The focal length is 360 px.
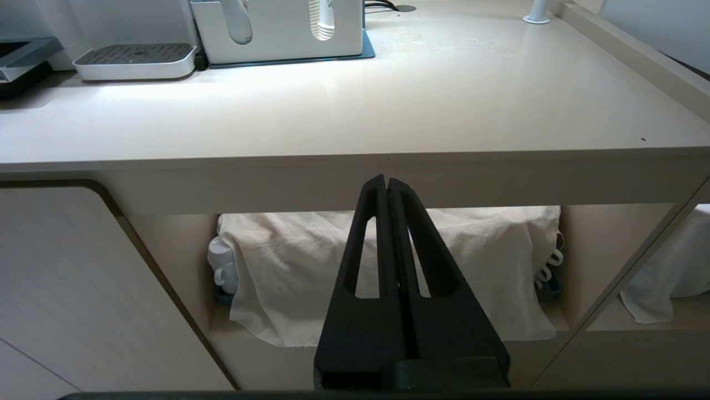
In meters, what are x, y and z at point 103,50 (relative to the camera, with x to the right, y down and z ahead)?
(-0.441, -0.272, 0.630)

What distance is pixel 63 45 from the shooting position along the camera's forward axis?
602 mm

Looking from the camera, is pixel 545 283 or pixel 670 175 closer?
pixel 670 175

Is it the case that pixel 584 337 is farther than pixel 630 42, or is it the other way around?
pixel 584 337

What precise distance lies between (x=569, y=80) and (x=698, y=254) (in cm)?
50.8

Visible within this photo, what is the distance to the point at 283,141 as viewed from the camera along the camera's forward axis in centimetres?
45.7

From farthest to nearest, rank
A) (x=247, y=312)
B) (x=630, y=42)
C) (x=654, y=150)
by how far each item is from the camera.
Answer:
(x=247, y=312) → (x=630, y=42) → (x=654, y=150)

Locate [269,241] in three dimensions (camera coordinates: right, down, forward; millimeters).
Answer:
(-178, 76, 761)

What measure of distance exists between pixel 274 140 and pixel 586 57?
1.876 ft

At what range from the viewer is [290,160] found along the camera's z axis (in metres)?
0.440

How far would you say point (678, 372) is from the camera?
0.944 metres

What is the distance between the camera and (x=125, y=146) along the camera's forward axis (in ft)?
1.504

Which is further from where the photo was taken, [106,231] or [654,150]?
[106,231]

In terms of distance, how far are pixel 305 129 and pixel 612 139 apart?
389 mm

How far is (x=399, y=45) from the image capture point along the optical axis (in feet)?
2.276

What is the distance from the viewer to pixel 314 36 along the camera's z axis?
2.022 feet

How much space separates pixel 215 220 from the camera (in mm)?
812

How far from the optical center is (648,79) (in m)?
0.563

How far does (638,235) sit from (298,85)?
608 mm

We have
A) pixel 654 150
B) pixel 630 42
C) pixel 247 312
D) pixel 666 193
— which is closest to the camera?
pixel 654 150

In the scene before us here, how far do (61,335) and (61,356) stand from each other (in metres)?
0.112

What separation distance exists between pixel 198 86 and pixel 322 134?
0.841 ft

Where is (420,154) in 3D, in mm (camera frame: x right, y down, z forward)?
(80, -62, 435)
